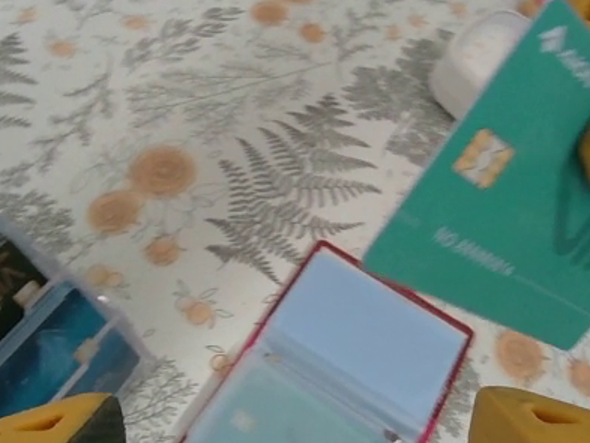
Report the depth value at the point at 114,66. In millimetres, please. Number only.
412

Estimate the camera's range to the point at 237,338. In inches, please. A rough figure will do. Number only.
13

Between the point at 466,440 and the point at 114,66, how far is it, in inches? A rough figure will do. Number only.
13

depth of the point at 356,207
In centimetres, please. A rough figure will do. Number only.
38

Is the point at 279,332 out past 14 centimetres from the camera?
Yes

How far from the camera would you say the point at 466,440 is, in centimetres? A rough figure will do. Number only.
31

